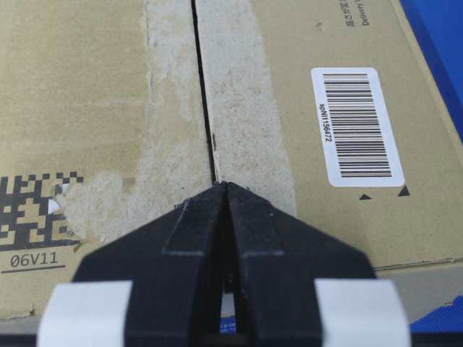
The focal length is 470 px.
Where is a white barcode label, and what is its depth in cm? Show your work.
Position in the image: (358, 125)
Edges: (320, 133), (390, 122)
Size in pixels = √((390 - 320)² + (133 - 122)²) = 71 px
Actual size ≈ 3.0 cm
Depth = focal length × actual size / size in pixels = 470 × 3.0 / 71 = 19.9 cm
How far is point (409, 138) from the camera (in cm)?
19.1
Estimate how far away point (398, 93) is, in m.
0.202
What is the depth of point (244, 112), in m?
0.196
